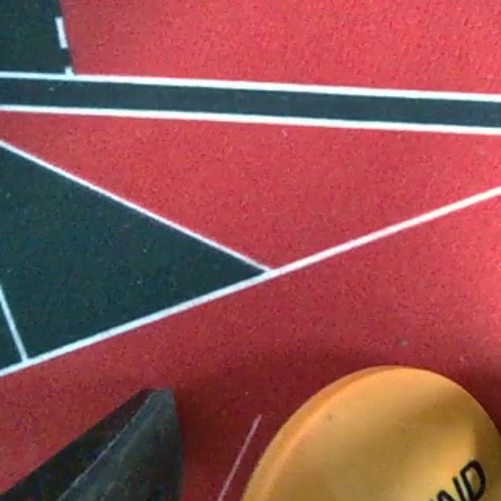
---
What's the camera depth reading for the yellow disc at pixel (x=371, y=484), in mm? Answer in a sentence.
Seen from the camera, the yellow disc at pixel (x=371, y=484) lies at a depth of 87 mm.
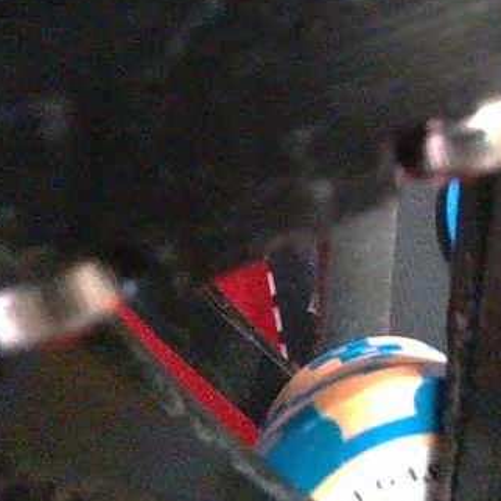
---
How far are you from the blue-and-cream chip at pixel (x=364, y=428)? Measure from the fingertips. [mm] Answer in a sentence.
The straight-line distance between the gripper tips and the blue-and-cream chip at pixel (x=364, y=428) is 33 mm.
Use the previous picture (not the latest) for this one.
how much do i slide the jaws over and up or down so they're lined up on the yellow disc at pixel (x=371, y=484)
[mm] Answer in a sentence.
In the plane normal to the approach direction, the tool must move to align with the yellow disc at pixel (x=371, y=484) by 4 mm to the right and 2 mm down.
